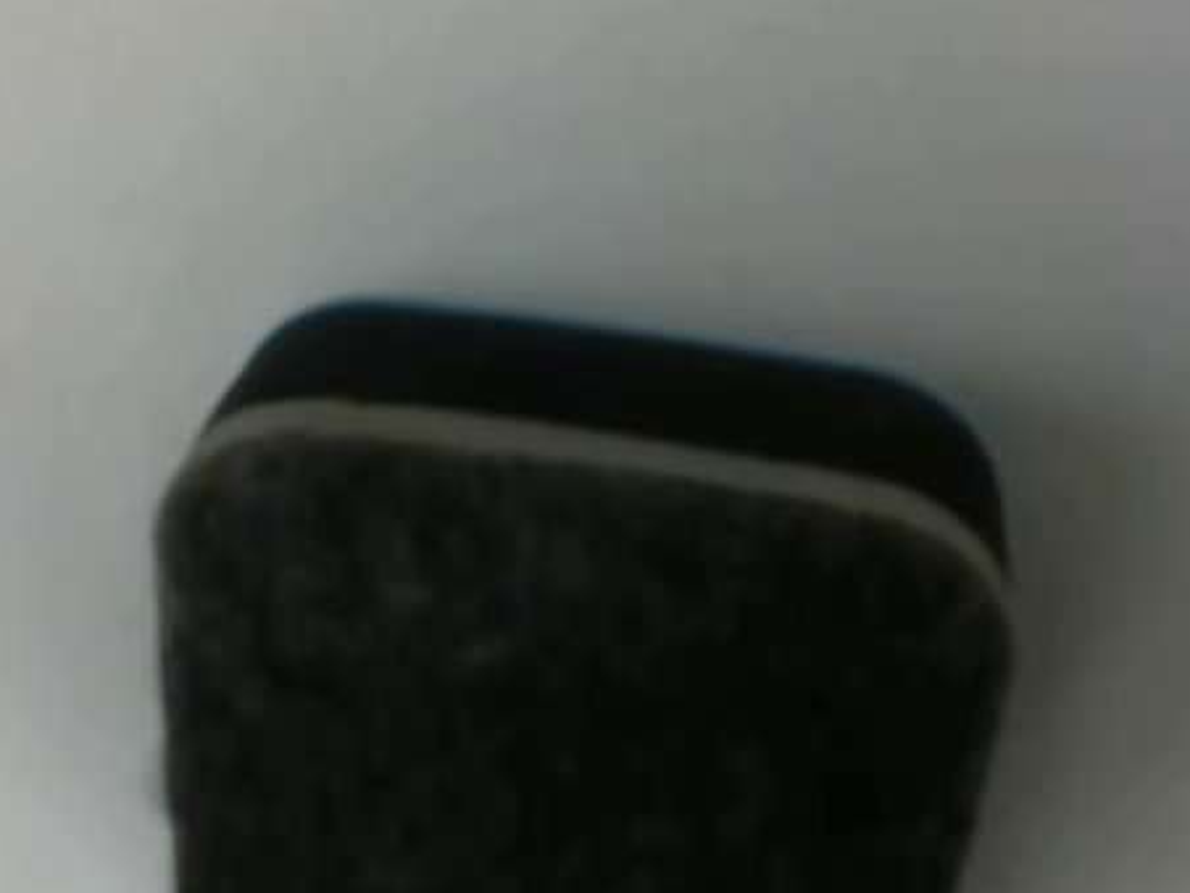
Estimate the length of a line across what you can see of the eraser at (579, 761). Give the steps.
True size ≈ 4.9 cm
Edges: (167, 761), (985, 761)
Apparent size = 985 − 167 = 818 px
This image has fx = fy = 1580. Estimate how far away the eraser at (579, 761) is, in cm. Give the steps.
Distance from the camera = focal length × true size / apparent size = 1580 × 4.9 / 818 = 9.5 cm
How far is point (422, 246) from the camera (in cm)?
9.7
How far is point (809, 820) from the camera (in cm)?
9.2
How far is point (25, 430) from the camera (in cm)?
10.9
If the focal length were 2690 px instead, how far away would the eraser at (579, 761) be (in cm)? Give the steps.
Distance from the camera = focal length × true size / apparent size = 2690 × 4.9 / 818 = 16.1 cm
